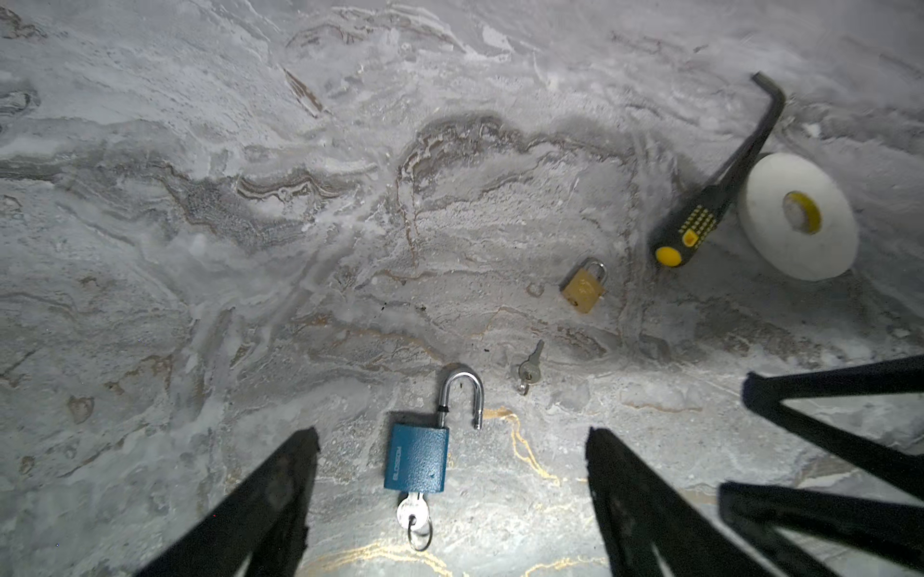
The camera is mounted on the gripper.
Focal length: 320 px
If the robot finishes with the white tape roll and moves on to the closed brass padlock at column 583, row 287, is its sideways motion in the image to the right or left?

Left

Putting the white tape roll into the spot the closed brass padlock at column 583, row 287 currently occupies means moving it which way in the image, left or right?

Left

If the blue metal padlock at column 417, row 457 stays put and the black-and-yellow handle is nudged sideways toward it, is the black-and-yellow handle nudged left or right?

Left

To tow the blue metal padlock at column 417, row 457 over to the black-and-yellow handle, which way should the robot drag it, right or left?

Right

